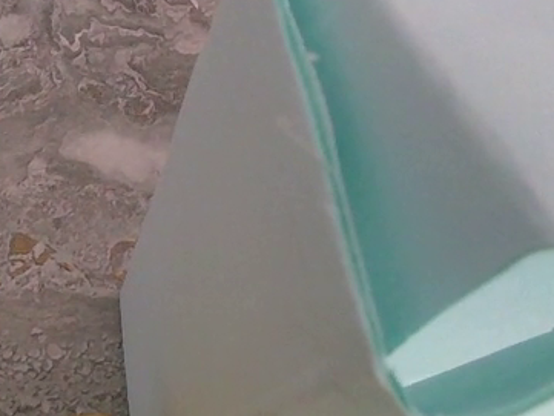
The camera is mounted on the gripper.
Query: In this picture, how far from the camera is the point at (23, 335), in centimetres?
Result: 12cm
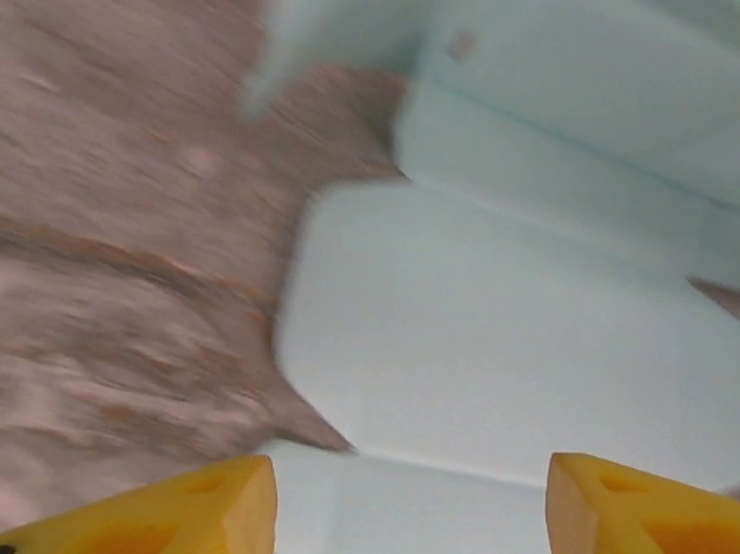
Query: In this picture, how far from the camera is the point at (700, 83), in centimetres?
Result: 19cm
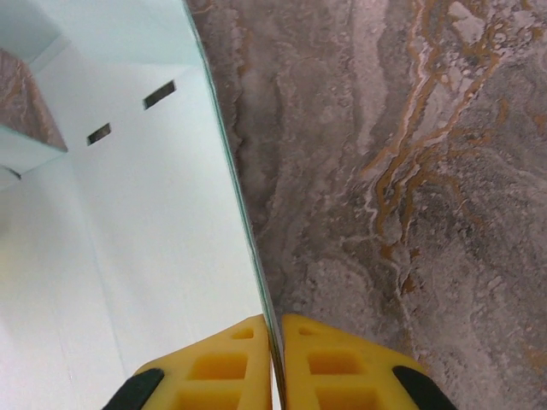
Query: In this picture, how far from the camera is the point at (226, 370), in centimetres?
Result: 7cm
